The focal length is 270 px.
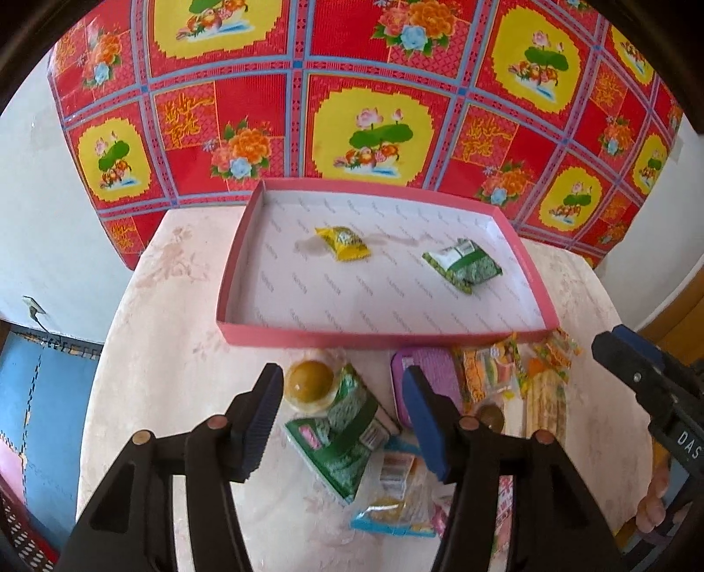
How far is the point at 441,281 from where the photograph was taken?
0.251 metres

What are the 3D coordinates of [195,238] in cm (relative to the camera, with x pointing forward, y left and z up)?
(24.0, 14.8, 6.1)

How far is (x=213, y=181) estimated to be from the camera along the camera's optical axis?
249 millimetres

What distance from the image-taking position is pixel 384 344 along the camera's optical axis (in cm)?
18.5

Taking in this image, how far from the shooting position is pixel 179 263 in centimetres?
22.0

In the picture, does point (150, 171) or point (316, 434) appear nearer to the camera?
point (316, 434)

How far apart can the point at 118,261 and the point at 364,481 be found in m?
0.462

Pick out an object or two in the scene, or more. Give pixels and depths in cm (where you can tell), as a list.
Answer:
- pale tabletop [176, 374]: 15.8 cm
- green snack packet [348, 434]: 11.8 cm
- yellow candy packet [343, 242]: 23.6 cm
- shallow pink box [387, 339]: 17.6 cm
- round amber jelly cup [309, 382]: 15.6 cm
- purple packet [434, 379]

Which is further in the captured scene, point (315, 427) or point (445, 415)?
point (315, 427)

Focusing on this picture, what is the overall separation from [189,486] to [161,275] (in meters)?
0.216

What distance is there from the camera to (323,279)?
0.236 metres

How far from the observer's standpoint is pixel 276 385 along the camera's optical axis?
0.332ft

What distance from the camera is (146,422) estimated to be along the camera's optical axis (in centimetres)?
13.3

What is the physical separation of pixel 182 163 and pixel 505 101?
0.328 m

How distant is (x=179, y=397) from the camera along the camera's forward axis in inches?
5.87

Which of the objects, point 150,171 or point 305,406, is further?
point 150,171

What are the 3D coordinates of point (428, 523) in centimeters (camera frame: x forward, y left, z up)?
(10.4, -4.8, -12.3)

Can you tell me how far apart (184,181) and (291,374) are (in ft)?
0.788
